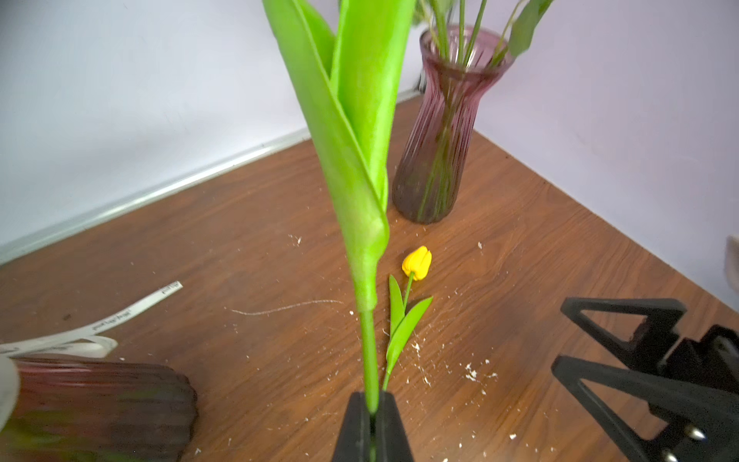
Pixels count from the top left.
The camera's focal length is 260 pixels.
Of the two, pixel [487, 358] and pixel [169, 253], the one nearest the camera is pixel [487, 358].
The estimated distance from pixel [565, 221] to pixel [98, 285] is 724 mm.
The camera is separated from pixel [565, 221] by 463 mm.
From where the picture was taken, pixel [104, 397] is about 178 mm away.
